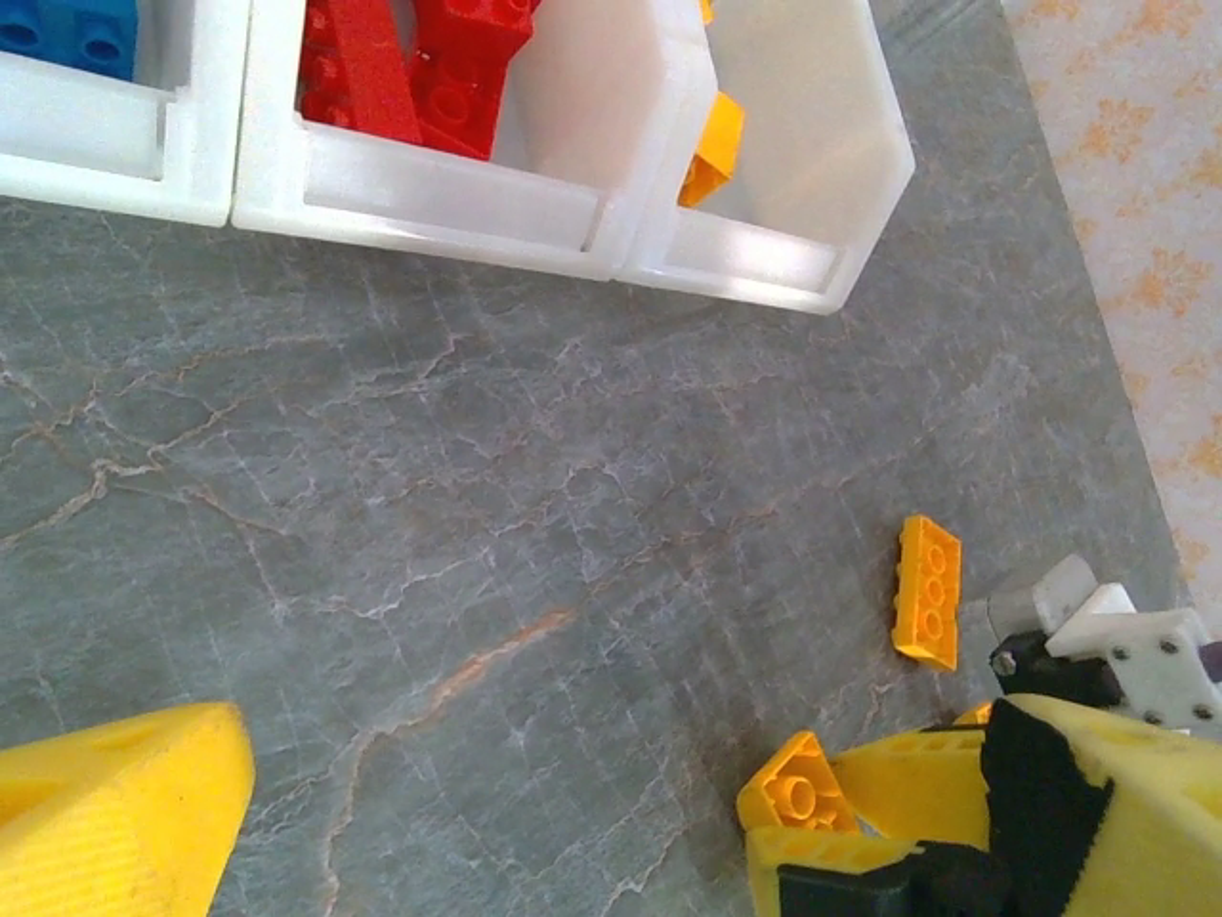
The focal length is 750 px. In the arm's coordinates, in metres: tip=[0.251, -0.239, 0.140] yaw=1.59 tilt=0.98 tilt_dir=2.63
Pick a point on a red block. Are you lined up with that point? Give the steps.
Red block: pixel (354, 75)
Going straight down, the gripper lands at: (315, 735)
Gap right in the image ≈ -0.021 m (as if seen from straight overhead; perspective puts the point's pixel right of the landing spot)
Gap up in the image ≈ 0.173 m
Image right, in the arm's axes = (cos(yaw), sin(yaw)) = (cos(1.59), sin(1.59)) = (-0.019, 1.000)
Image up, in the arm's axes = (-sin(yaw), cos(yaw)) = (-1.000, -0.019)
Move = gap right × image right + gap up × image up = -0.021 × (-0.019, 1.000) + 0.173 × (-1.000, -0.019) = (-0.173, -0.024) m
Goal = tip + move = (0.251, -0.239) + (-0.173, -0.024) = (0.078, -0.263) m
Length of the move = √((-0.173)² + (-0.024)²) = 0.175 m
Lined up (within 0.02 m)? 0.175 ≥ 0.02, so no
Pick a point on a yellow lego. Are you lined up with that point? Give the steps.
Yellow lego: pixel (930, 553)
Going straight down, the gripper lands at: (315, 735)
Gap right in the image ≈ 0.262 m
Gap up in the image ≈ 0.076 m
Image right, in the arm's axes = (cos(yaw), sin(yaw)) = (cos(1.59), sin(1.59)) = (-0.019, 1.000)
Image up, in the arm's axes = (-sin(yaw), cos(yaw)) = (-1.000, -0.019)
Move = gap right × image right + gap up × image up = 0.262 × (-0.019, 1.000) + 0.076 × (-1.000, -0.019) = (-0.081, 0.261) m
Goal = tip + move = (0.251, -0.239) + (-0.081, 0.261) = (0.170, 0.022) m
Length of the move = √((-0.081)² + 0.261²) = 0.273 m
Lined up (within 0.02 m)? 0.273 ≥ 0.02, so no
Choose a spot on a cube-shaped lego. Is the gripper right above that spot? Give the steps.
Cube-shaped lego: pixel (791, 791)
Going straight down, the gripper lands at: (315, 735)
Gap right in the image ≈ 0.158 m
Gap up in the image ≈ -0.020 m
Image right, in the arm's axes = (cos(yaw), sin(yaw)) = (cos(1.59), sin(1.59)) = (-0.019, 1.000)
Image up, in the arm's axes = (-sin(yaw), cos(yaw)) = (-1.000, -0.019)
Move = gap right × image right + gap up × image up = 0.158 × (-0.019, 1.000) + (-0.020) × (-1.000, -0.019) = (0.017, 0.158) m
Goal = tip + move = (0.251, -0.239) + (0.017, 0.158) = (0.268, -0.081) m
Length of the move = √(0.017² + 0.158²) = 0.159 m
Lined up (within 0.02 m)? 0.159 ≥ 0.02, so no
